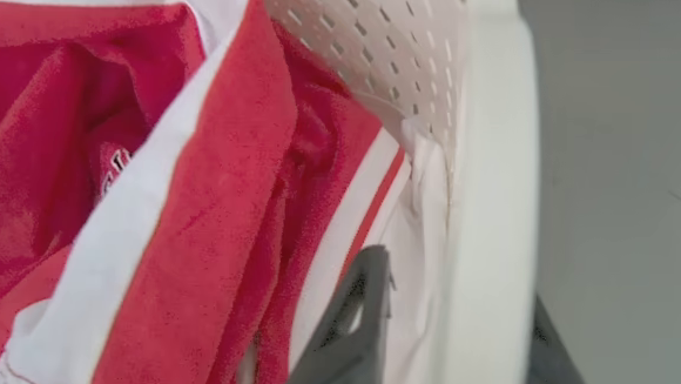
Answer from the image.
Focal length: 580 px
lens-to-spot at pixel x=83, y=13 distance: 0.179 m
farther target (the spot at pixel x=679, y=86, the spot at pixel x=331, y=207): The spot at pixel x=679, y=86
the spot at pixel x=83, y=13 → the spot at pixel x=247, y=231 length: 0.085 m
